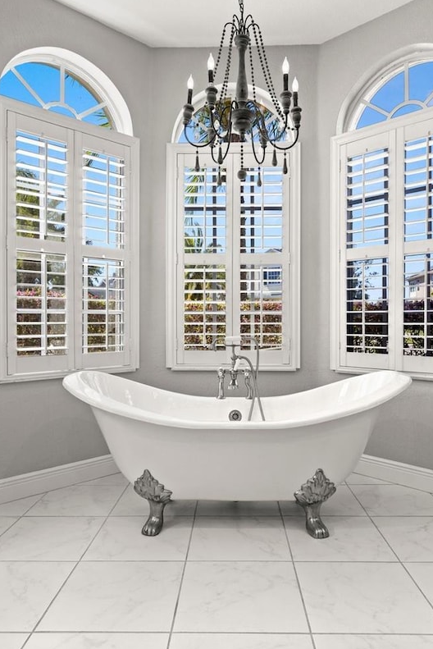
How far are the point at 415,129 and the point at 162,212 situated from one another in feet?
5.99

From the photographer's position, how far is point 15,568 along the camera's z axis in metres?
2.16

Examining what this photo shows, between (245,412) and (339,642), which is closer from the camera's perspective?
(339,642)

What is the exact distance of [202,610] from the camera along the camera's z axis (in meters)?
1.81

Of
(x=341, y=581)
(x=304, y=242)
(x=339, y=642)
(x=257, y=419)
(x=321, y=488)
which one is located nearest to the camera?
(x=339, y=642)

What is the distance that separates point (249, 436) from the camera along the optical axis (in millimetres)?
2324

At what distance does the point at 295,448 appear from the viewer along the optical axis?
235 centimetres

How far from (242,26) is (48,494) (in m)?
2.88

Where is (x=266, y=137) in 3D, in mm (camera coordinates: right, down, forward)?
(237, -887, 2303)

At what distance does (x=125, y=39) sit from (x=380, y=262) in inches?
94.8

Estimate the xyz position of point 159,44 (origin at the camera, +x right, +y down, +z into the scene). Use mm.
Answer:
(-417, -2055, 3593)

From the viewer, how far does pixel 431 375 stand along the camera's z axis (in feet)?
9.91

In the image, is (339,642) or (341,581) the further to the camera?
(341,581)

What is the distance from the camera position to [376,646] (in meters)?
1.59

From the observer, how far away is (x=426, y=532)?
246cm

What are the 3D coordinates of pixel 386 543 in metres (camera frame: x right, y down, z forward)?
(0.82, 1.06, 2.33)

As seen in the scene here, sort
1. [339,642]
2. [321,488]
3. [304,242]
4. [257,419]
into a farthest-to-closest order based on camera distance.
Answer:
[304,242] > [257,419] > [321,488] > [339,642]

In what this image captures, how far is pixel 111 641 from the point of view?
1.64 metres

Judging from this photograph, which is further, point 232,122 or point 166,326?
point 166,326

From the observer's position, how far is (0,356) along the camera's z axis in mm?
2910

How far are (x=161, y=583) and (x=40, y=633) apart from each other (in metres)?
0.49

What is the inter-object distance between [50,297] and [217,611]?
6.88 feet

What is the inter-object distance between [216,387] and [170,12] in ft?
8.40
